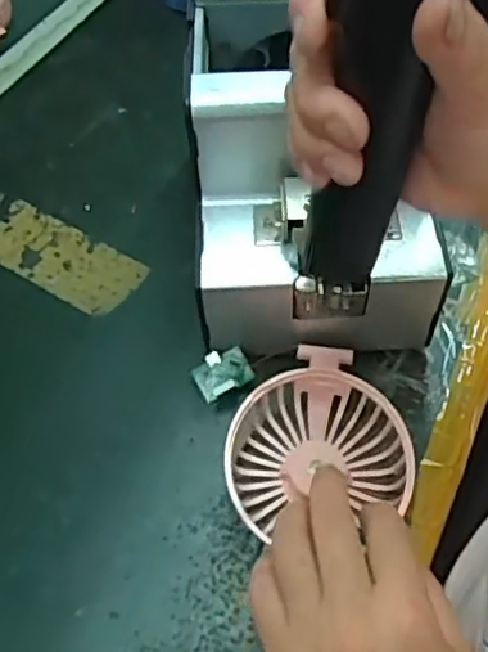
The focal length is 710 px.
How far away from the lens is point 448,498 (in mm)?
379

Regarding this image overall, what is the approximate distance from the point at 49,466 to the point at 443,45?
0.296 m

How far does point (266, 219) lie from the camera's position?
361mm

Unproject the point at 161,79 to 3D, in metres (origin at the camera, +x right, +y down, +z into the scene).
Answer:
(-0.063, -0.187, 0.522)

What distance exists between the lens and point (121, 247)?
0.457 metres

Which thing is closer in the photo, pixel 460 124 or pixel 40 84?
pixel 460 124

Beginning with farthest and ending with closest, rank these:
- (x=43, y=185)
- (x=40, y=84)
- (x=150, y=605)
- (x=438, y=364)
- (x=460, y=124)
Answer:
(x=40, y=84)
(x=43, y=185)
(x=438, y=364)
(x=150, y=605)
(x=460, y=124)

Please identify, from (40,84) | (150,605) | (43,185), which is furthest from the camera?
(40,84)

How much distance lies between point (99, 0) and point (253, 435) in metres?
0.402

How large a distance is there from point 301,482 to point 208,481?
0.049 m

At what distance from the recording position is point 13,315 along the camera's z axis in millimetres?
439

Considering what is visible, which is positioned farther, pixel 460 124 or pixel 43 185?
pixel 43 185

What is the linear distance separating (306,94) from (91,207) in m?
0.270

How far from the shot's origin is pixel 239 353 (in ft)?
1.310

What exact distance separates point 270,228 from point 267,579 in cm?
15.7

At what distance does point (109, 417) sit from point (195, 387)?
48 millimetres

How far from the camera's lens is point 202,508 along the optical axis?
0.381 metres

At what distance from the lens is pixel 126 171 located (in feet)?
1.578

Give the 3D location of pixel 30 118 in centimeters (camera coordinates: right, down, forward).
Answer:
(-15.7, -15.2, 51.4)

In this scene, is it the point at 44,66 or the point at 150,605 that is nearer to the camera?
the point at 150,605

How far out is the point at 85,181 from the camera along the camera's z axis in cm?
47.9

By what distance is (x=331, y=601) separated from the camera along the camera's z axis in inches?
11.81

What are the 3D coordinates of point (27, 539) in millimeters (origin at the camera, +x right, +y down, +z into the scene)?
(-104, 99, 376)
